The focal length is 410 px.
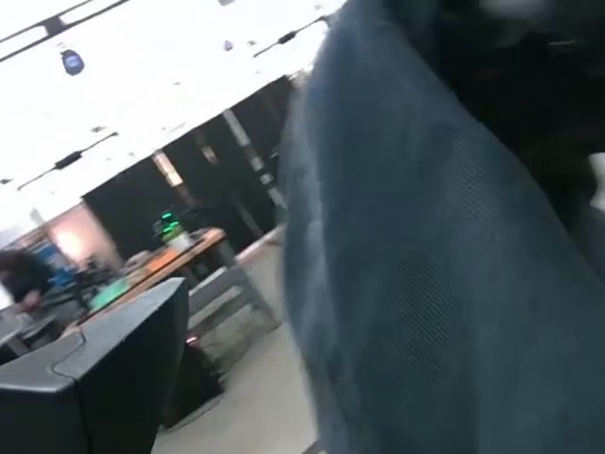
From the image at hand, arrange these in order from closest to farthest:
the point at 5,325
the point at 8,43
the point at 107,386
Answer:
the point at 107,386
the point at 8,43
the point at 5,325

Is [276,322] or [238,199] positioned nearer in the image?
[276,322]

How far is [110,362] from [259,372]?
274.3 cm

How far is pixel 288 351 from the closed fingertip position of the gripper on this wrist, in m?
2.69

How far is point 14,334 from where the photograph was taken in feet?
9.20

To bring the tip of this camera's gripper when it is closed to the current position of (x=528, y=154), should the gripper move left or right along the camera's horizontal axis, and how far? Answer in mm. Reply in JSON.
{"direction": "right", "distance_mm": 61}

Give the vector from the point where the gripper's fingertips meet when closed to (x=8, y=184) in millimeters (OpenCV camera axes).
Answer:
(-2690, -406, 3440)

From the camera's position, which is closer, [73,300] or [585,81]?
[585,81]

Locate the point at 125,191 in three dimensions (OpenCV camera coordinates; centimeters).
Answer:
(-163.9, -33.2, 368.1)

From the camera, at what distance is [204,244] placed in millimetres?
2810

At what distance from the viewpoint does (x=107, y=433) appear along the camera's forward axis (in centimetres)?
6.4

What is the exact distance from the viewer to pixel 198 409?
102.34 inches

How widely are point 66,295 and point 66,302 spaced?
55 mm

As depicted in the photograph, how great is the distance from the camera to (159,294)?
0.297ft

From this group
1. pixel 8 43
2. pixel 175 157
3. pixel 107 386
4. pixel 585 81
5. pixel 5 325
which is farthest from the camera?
pixel 175 157

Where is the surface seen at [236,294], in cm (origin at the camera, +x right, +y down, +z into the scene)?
(-53.9, 54.6, 327.8)

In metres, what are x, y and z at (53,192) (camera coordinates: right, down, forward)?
(-2.272, -0.317, 3.582)

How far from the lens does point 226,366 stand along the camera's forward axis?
2.91 metres

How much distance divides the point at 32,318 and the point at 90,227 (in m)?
0.89

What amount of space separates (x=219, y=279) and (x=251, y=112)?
2.11 meters

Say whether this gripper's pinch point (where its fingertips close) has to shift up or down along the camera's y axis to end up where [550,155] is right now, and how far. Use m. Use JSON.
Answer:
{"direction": "up", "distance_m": 0.040}

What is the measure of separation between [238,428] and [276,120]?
124.94 inches

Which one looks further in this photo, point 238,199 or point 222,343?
point 238,199

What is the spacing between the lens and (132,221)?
3.71m

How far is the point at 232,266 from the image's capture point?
9.946 ft

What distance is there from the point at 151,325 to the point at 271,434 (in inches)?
87.08

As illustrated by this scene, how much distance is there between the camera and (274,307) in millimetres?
3207
